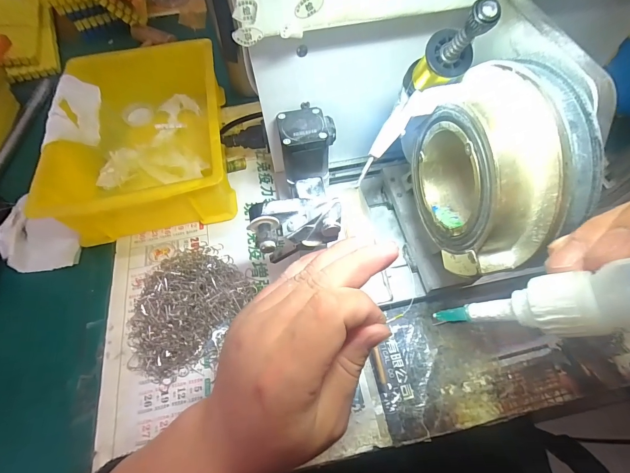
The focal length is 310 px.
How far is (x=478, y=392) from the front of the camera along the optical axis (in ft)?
0.86

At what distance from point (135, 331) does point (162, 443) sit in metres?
0.13

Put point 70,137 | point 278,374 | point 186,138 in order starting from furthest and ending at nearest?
1. point 186,138
2. point 70,137
3. point 278,374

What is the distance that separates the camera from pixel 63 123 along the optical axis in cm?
33.5

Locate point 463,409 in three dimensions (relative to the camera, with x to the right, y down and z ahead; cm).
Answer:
(12.4, 14.4, 25.8)

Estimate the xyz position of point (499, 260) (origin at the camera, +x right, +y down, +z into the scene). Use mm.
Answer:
(104, 13, 175)

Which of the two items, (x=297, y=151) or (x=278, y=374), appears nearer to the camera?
(x=278, y=374)

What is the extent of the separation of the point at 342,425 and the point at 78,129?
401 mm

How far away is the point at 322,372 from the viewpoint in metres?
0.14

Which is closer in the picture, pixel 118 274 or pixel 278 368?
pixel 278 368

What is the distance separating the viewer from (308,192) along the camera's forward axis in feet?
0.71

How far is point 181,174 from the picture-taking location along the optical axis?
36.2cm

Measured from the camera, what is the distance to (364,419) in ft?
0.85

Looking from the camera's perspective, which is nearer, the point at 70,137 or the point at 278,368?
the point at 278,368

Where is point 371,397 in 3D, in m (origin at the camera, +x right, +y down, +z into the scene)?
(0.048, 0.138, 0.267)

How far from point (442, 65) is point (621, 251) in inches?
5.18

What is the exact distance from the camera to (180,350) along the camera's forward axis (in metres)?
0.28

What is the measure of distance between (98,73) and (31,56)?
19.0cm

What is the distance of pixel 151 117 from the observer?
44.1 cm

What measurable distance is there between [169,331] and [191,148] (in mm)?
220

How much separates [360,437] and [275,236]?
0.600 ft

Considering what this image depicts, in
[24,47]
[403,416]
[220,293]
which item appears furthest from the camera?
[24,47]

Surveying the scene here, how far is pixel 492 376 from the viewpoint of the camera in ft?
0.89
